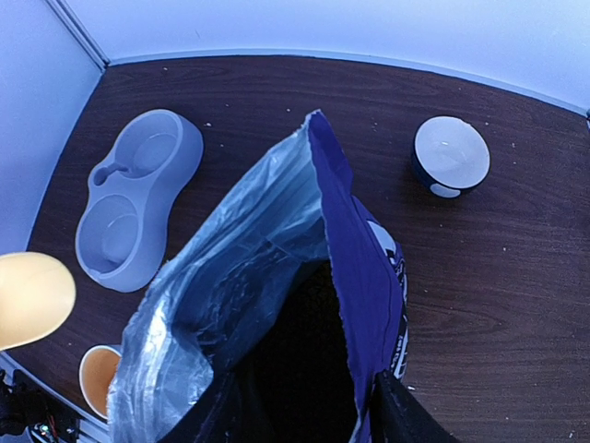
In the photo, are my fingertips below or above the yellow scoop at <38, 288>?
below

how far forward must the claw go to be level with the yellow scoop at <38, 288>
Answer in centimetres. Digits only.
3.6

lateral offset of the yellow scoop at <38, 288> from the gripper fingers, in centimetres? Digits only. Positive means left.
+14.2

